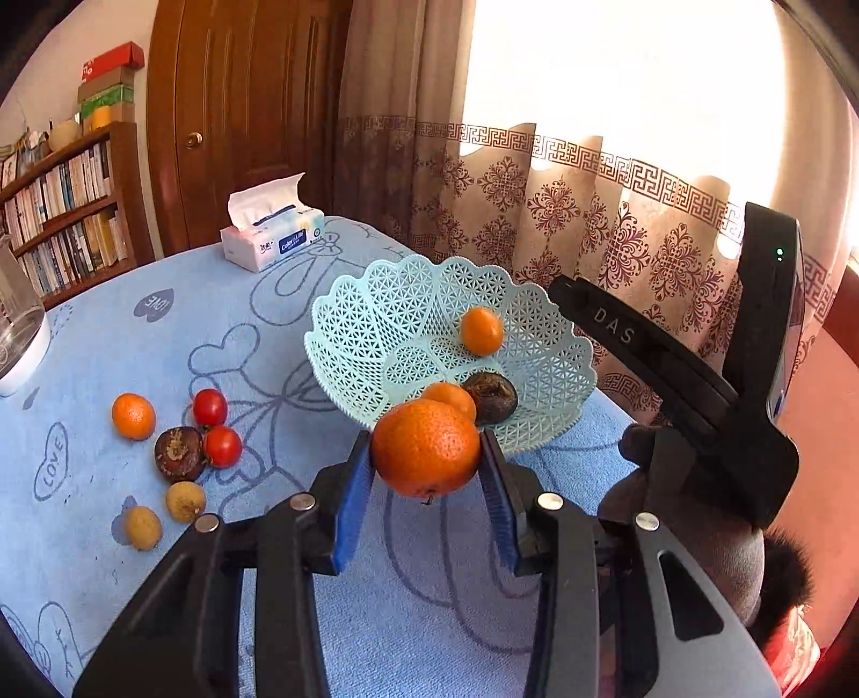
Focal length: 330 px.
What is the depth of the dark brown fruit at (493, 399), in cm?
24.9
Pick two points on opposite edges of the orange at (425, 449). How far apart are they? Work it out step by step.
Actual size ≈ 3.3 cm
Opposite edges: (415, 400), (435, 495)
Size in pixels = sqrt((435 - 415)^2 + (495 - 400)^2) = 97 px
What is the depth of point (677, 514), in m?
0.094
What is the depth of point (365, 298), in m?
0.288
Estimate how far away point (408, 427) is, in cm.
10.4
